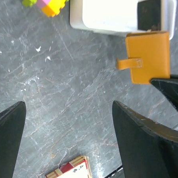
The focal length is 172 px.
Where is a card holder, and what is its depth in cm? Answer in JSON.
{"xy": [148, 57], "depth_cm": 31.5}
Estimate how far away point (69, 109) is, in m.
0.357
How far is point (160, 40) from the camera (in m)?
0.290
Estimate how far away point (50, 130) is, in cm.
34.1
